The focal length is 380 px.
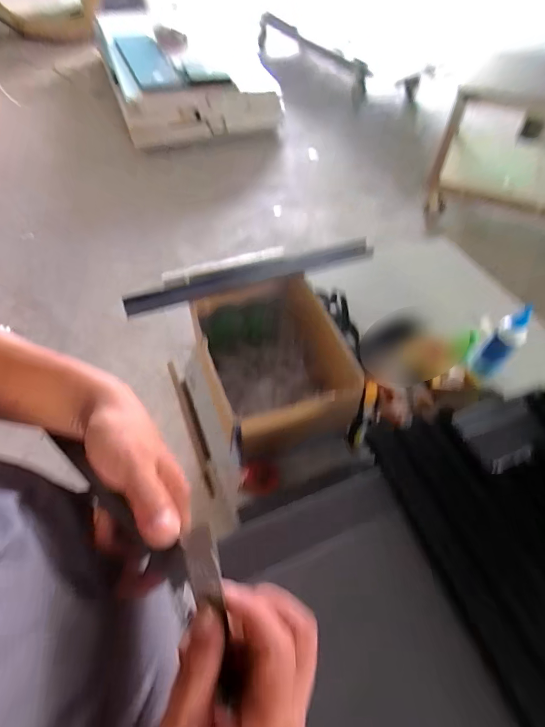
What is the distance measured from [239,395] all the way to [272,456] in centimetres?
19.3

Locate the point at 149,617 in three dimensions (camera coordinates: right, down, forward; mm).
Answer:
(-86, 176, 263)

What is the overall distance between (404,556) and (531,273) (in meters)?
2.183

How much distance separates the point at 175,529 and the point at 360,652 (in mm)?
333

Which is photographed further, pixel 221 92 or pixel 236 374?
pixel 221 92

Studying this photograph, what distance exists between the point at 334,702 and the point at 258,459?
0.360m

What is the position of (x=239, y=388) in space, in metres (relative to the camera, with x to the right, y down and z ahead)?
(-0.073, 0.056, 0.848)

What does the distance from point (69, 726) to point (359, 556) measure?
335 mm

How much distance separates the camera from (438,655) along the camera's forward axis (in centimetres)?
40.7

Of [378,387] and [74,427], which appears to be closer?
[74,427]

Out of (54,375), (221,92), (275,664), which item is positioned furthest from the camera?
(221,92)

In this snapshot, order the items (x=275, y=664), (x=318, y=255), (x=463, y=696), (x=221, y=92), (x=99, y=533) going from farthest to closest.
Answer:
(x=221, y=92)
(x=318, y=255)
(x=463, y=696)
(x=99, y=533)
(x=275, y=664)

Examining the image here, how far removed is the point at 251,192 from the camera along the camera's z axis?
8.594 ft

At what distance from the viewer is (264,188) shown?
2673 millimetres

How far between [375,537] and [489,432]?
0.816 feet

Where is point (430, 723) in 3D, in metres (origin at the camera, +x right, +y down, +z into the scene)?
(0.160, 0.362, 0.381)

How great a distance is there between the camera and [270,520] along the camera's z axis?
475mm

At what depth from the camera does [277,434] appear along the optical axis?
69.4 centimetres

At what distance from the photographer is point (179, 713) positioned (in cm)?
18.8

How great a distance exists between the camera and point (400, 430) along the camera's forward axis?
0.552 metres

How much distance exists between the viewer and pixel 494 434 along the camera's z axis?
1.815 feet

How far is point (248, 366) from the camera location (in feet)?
2.755

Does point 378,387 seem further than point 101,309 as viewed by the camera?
No
